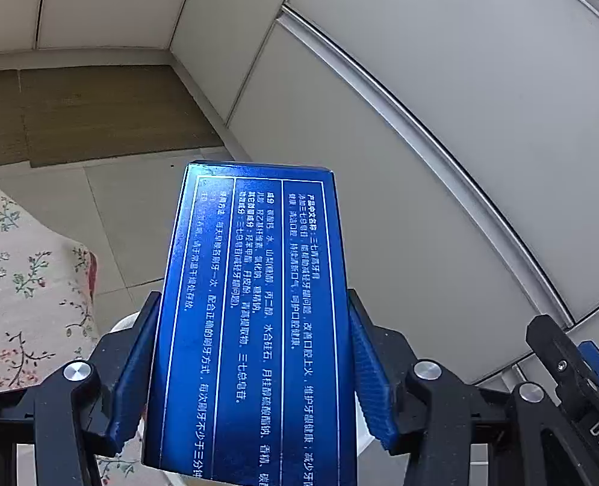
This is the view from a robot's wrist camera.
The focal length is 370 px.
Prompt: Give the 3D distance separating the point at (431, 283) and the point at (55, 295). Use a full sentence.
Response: Measured point to point, the point at (431, 283) and the point at (55, 295) are 490 millimeters apart.

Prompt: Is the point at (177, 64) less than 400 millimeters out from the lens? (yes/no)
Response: no

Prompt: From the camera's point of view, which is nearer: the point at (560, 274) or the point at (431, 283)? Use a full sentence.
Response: Between the point at (560, 274) and the point at (431, 283), the one that comes first in depth is the point at (560, 274).

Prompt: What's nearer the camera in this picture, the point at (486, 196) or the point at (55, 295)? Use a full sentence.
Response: Weighing the point at (486, 196) against the point at (55, 295) for camera distance, the nearer is the point at (55, 295).

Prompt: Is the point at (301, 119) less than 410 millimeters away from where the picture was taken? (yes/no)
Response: no

